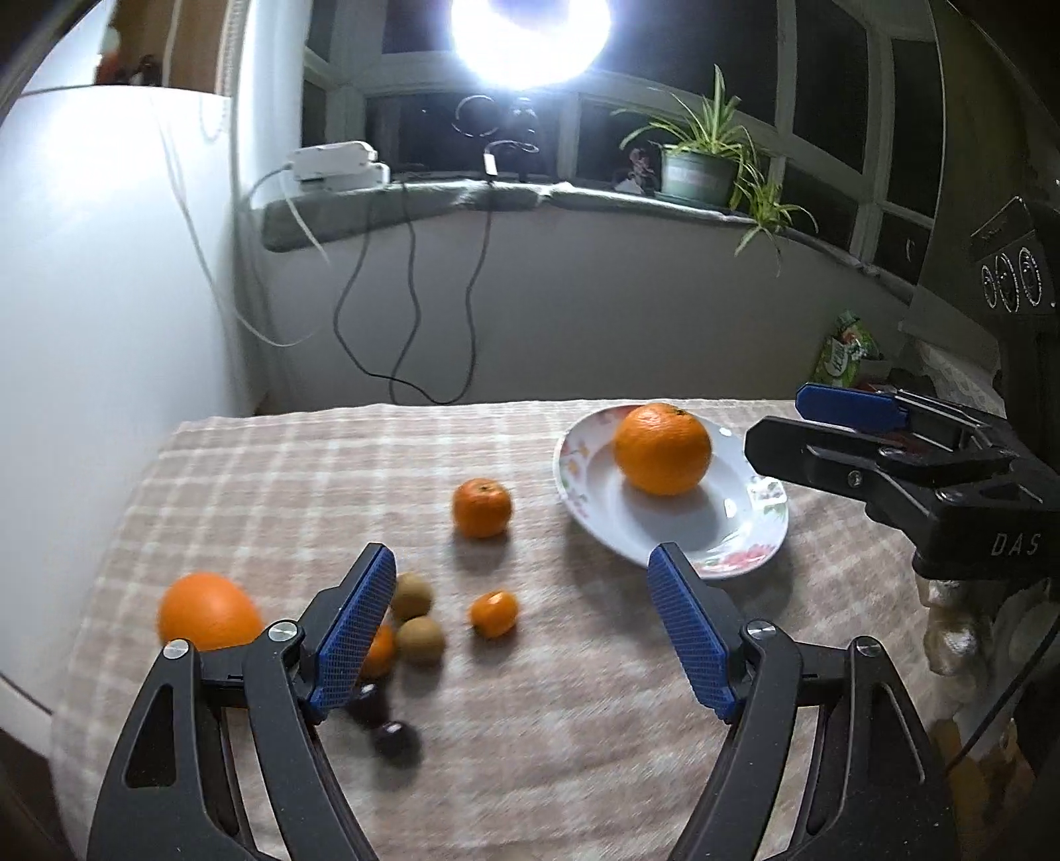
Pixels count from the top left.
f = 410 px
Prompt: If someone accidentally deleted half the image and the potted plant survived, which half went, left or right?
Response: left

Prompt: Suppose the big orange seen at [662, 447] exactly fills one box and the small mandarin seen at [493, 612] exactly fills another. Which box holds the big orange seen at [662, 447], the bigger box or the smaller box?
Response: the bigger box

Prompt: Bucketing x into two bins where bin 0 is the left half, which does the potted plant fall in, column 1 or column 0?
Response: column 1

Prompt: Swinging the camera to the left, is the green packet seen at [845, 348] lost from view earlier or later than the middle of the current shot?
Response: earlier

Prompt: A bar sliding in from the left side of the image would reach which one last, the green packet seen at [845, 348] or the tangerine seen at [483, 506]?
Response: the green packet

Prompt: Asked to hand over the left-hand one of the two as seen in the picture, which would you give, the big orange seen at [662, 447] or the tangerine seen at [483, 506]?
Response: the tangerine

